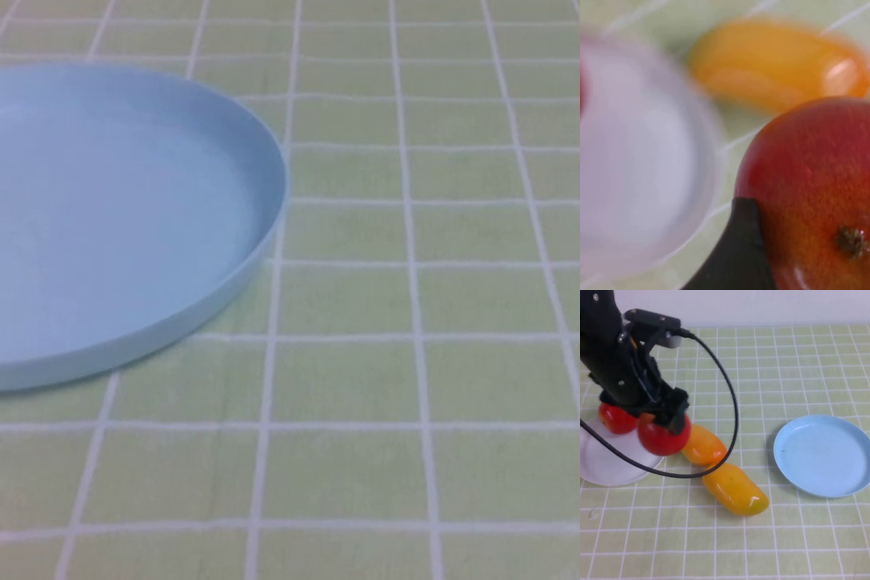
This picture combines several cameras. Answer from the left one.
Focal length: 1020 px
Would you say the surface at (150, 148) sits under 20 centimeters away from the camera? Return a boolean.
False
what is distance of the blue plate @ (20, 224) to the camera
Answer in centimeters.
The range from the camera to the blue plate @ (20, 224) is 41.3 centimeters.
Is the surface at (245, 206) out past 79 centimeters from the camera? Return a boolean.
False
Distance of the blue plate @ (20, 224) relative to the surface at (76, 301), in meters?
The actual distance between the surface at (76, 301) and the blue plate @ (20, 224) is close to 0.057 meters.
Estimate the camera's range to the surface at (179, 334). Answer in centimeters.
In this image, the depth of the surface at (179, 334) is roughly 35.0 centimeters.
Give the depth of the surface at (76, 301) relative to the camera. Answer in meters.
From where the picture was taken, the surface at (76, 301) is about 0.374 meters away.
